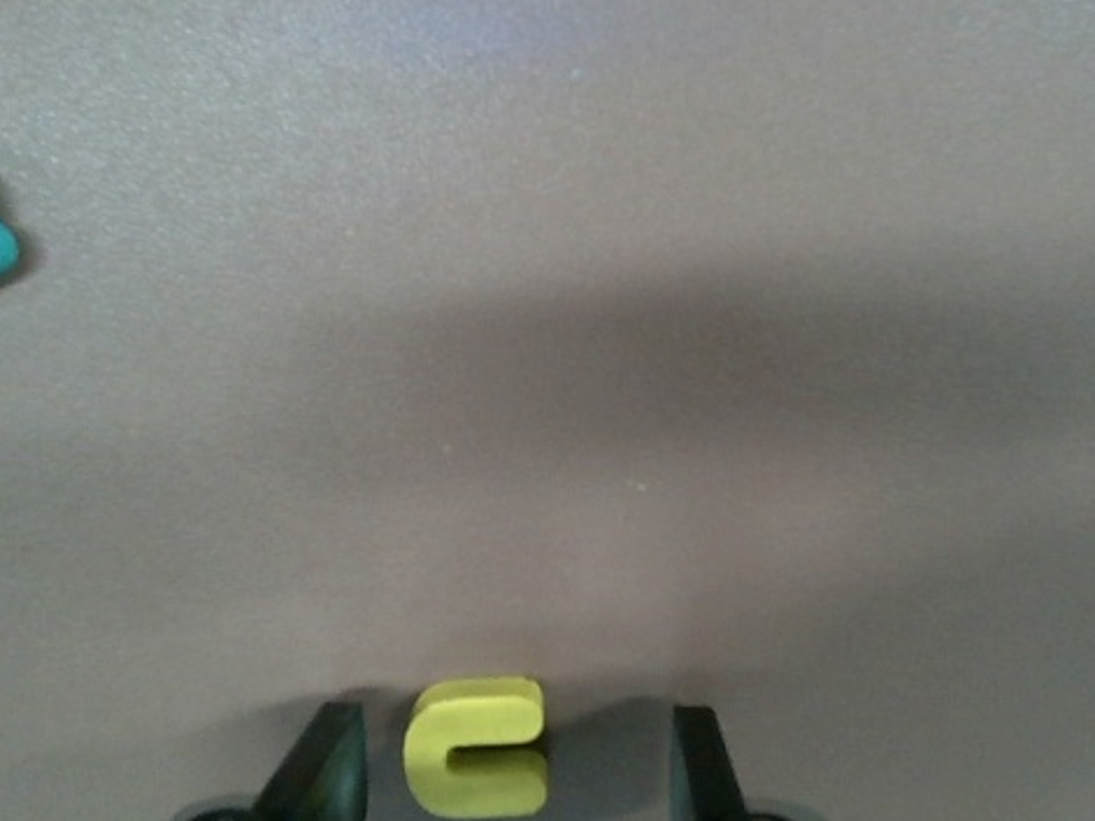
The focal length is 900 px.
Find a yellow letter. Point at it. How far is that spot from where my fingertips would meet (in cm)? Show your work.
Where the fingertips would meet: pixel (523, 754), depth ≈ 16.4 cm
Yellow letter: pixel (461, 773), depth ≈ 15.3 cm
Ahead = object depth − fingertip depth = 15.3 − 16.4 = -1.1 cm
Right of the fingertips ≈ -1.0 cm
Down from the fingertips ≈ -0.1 cm
Straight-line distance = √(ahead² + right² + down²) = √((-1.1)² + (-1.0)² + (-0.1)²) = 1.5 cm
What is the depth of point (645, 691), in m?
0.159
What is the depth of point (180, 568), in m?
0.153
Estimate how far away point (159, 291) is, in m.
0.143
